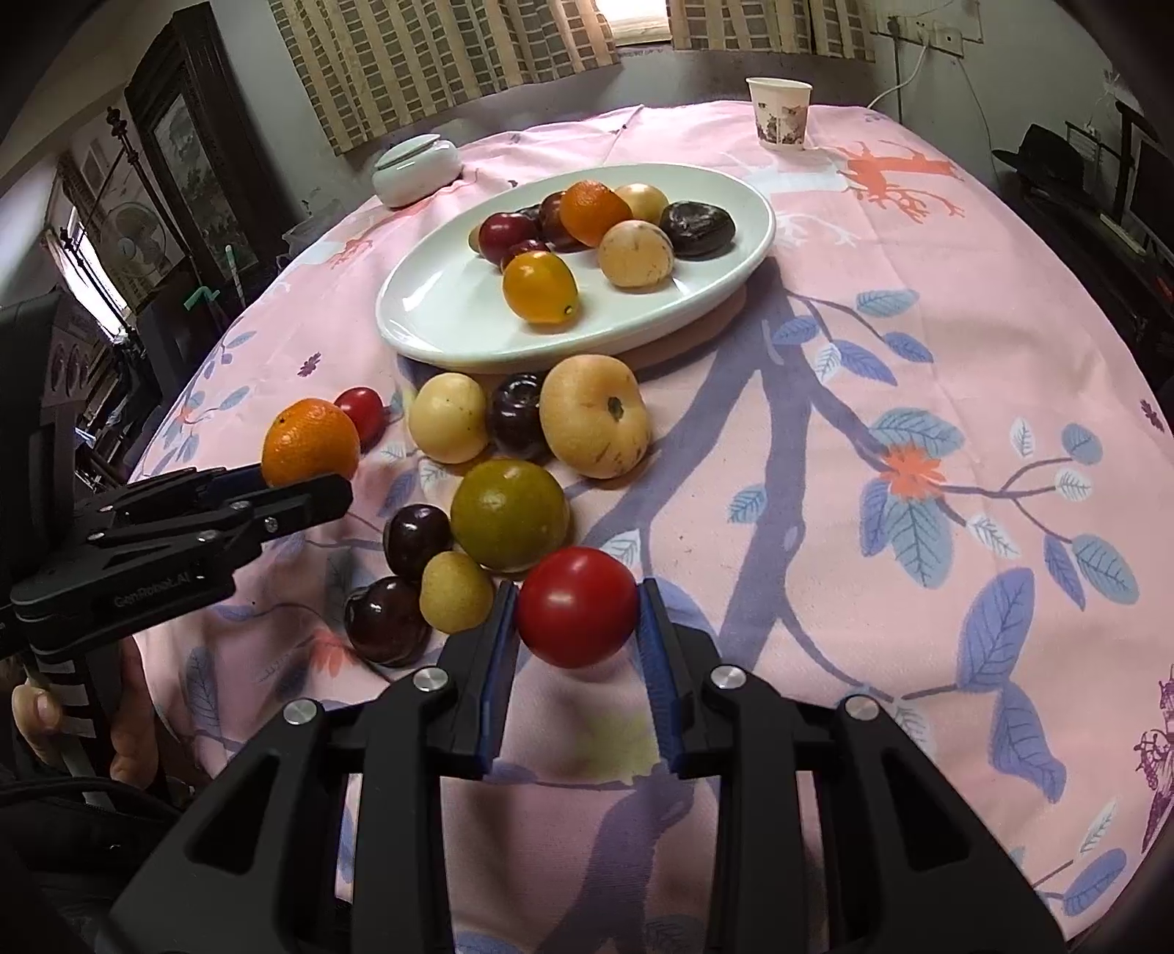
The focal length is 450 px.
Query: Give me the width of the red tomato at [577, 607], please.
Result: roughly 0.031 metres
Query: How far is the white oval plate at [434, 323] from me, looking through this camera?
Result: Approximately 0.266 metres.
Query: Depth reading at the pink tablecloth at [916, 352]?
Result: 0.166 metres.
